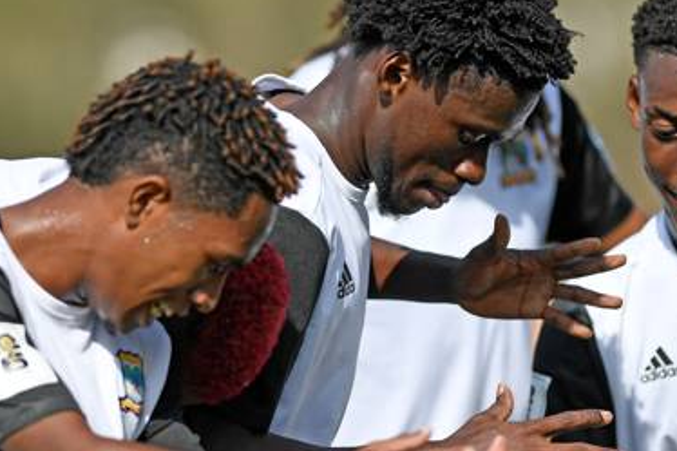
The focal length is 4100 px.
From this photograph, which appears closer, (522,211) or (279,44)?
(522,211)

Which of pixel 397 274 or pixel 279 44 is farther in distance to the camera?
pixel 279 44

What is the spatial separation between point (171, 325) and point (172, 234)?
91 cm

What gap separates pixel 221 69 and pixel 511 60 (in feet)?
4.00

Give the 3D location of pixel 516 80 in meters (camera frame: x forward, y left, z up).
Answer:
(8.85, -0.39, 0.31)

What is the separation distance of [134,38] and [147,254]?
1649 inches

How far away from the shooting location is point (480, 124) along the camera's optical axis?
885 cm

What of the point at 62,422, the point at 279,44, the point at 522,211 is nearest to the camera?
the point at 62,422

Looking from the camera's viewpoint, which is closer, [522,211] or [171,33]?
[522,211]

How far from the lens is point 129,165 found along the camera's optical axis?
7.49m

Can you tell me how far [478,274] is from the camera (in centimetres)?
975

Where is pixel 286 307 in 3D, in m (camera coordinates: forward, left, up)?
(8.38, 0.11, -0.17)

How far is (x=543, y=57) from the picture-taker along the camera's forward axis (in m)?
8.88

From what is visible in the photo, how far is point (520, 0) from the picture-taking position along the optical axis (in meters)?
8.91

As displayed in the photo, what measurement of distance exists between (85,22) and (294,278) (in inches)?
1599

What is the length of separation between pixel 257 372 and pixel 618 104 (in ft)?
107

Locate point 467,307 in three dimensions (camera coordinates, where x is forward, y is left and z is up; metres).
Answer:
(9.87, -0.31, -0.20)

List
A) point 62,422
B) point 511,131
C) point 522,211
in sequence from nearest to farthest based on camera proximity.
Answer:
point 62,422 → point 511,131 → point 522,211

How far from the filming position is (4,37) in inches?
1921

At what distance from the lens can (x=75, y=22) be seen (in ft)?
160

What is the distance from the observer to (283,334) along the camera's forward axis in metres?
8.44

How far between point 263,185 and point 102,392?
0.57m

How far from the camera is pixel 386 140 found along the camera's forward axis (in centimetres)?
897
